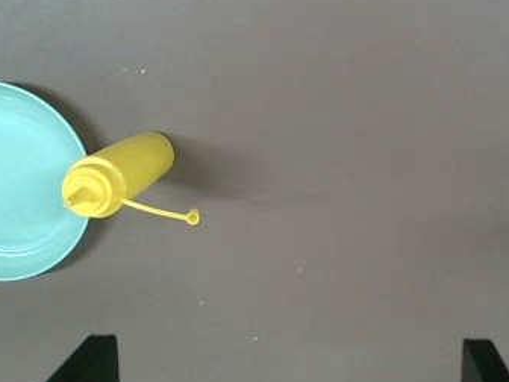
how much further does the gripper need to advance to be level with the yellow squeeze bottle
1. 0.408 metres
2. 0.266 metres
2
Find the left/right offset of the yellow squeeze bottle relative to the tips of the gripper.
1. right 0.155 metres
2. left 0.155 metres
2
